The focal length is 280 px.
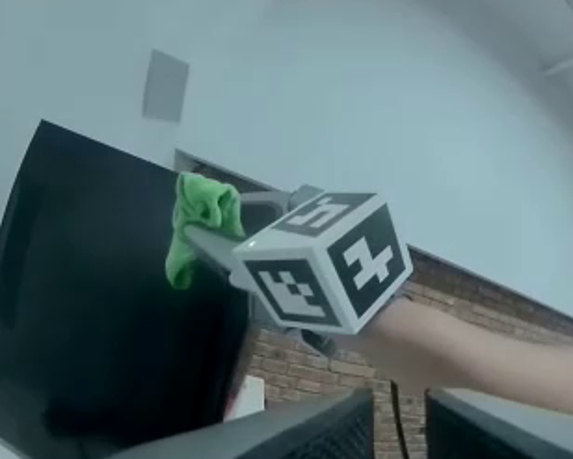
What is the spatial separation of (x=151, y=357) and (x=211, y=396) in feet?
0.302

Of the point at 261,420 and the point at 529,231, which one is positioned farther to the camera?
the point at 529,231

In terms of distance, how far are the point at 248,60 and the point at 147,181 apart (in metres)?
0.999

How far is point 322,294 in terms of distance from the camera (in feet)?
0.500

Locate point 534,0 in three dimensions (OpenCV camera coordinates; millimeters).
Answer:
(1415, -1599, 1061)

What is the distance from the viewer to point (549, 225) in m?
1.286

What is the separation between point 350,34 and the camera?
120.0 centimetres

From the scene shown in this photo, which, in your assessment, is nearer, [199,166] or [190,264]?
[190,264]

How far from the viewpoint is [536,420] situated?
0.153 feet

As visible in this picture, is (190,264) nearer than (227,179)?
Yes

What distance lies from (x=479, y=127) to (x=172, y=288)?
5.258 ft

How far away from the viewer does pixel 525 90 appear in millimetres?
1308

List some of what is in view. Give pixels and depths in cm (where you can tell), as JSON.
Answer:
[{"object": "fridge", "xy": [88, 311]}, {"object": "cloth", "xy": [201, 218], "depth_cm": 27.4}]

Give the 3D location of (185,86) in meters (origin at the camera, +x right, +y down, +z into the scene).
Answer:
(-0.392, -0.508, 1.026)

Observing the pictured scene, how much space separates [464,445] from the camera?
6.3cm

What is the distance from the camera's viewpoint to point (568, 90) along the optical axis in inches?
53.76

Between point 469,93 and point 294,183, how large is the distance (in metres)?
1.120

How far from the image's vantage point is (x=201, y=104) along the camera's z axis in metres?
1.119
